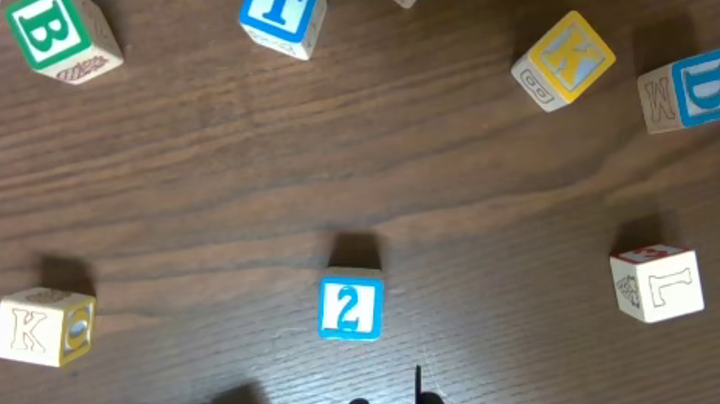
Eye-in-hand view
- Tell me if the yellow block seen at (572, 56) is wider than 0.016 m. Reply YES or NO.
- YES
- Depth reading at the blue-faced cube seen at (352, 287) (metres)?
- roughly 0.24 m
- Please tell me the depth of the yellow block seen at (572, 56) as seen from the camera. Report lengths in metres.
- roughly 0.22 m
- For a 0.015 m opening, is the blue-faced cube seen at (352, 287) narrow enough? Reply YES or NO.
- NO
